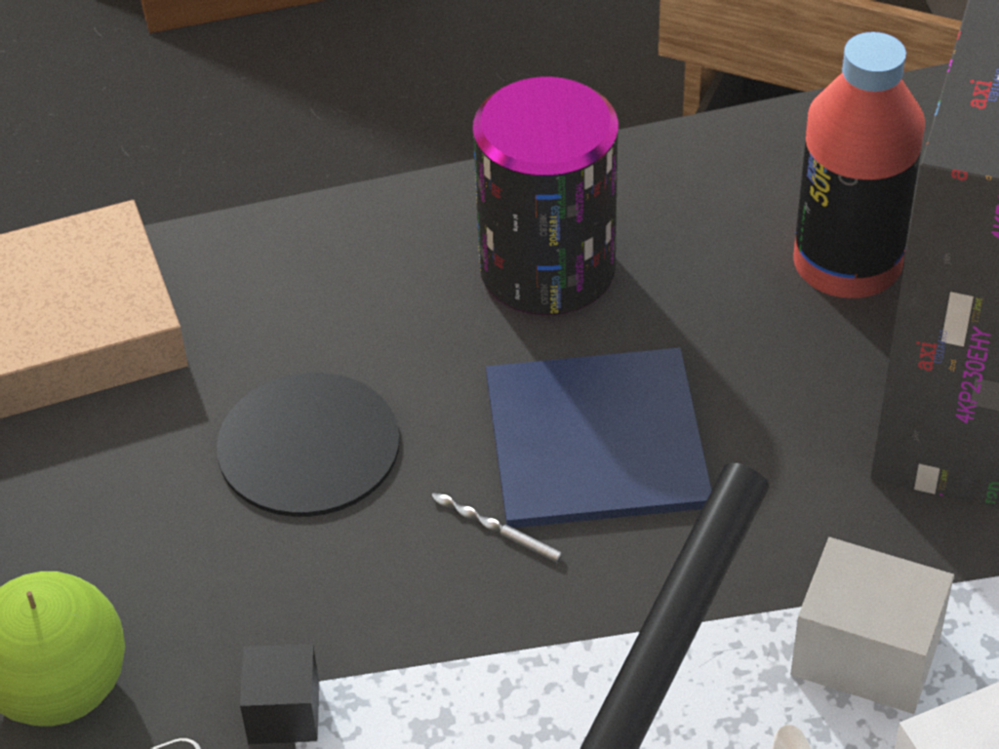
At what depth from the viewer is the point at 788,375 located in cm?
113.3

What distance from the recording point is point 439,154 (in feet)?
7.650

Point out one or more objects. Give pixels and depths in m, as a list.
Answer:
- can (546, 194): 1.096 m
- block (870, 624): 0.971 m

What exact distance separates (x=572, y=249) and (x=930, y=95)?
0.919 ft

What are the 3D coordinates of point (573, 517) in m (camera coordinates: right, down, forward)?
(0.036, 0.070, 1.070)

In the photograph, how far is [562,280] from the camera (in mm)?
1143

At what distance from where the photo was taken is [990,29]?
984mm

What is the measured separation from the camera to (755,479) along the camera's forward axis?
0.930 m

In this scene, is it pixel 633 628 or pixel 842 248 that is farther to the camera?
pixel 842 248

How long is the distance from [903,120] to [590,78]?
1.334 m

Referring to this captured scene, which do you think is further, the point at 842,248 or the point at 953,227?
the point at 842,248

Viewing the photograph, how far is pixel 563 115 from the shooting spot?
1.109 m

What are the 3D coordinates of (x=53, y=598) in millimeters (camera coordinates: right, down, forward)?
(-199, 100, 972)

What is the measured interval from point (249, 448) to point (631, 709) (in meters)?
0.306

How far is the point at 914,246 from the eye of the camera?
3.155 feet

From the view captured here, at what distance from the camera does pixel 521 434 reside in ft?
3.618

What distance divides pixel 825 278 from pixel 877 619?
0.251m

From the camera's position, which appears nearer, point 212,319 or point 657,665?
point 657,665
